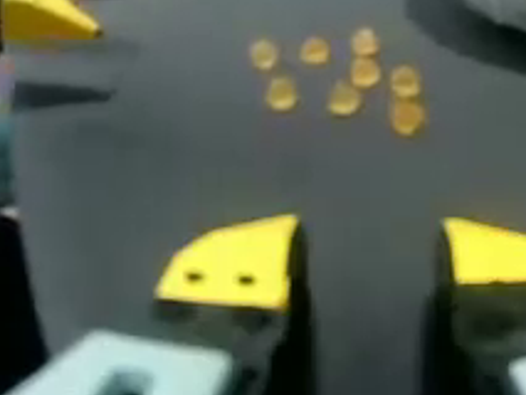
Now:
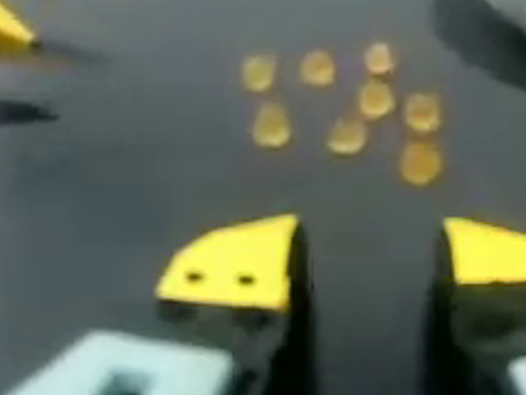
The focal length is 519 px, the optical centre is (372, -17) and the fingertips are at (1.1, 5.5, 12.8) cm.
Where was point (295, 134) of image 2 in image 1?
[300, 99]
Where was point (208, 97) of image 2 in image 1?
[222, 76]
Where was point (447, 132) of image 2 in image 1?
[427, 96]
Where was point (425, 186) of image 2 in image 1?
[412, 136]
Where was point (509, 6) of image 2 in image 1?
out of view
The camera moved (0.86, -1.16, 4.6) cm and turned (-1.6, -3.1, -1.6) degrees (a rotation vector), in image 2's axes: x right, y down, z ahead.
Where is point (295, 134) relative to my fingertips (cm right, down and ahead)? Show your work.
Same point in image 1: (300, 99)
Lens distortion: small
Without the rotation = (300, 99) rotated by (1.6, 3.1, 1.6) degrees = (326, 82)
Disparity in y = 82 - 134 = -52 px
Pixels from centre = 82 - (-17) = 99 px
Depth = (focal length * move down - pixels from centre * move ahead) / disparity = (519 * (-1.16) - 99 * 4.6) / (-52) = (-602.04 - 455.4) / (-52) = -1057.44 / (-52) = 20.3 cm
Right of the camera ~ -3.2 cm
Down from the camera ~ 6.2 cm
From the fingertips = (right, down, depth) - fingertips = (-3.2, 6.2, 20.3) - (1.1, 5.5, 12.8) = (-4.3, 0.7, 7.5) cm
Between the fingers? no
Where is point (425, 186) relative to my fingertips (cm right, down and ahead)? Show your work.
Same point in image 1: (412, 136)
Lens distortion: too large to triangulate
Estimated depth ~ 18.0 cm
Right of the camera ~ 2.0 cm
Down from the camera ~ 7.5 cm
From the fingertips = (right, down, depth) - fingertips = (2.0, 7.5, 18.0) - (1.1, 5.5, 12.8) = (0.9, 2.0, 5.2) cm
Between the fingers? no
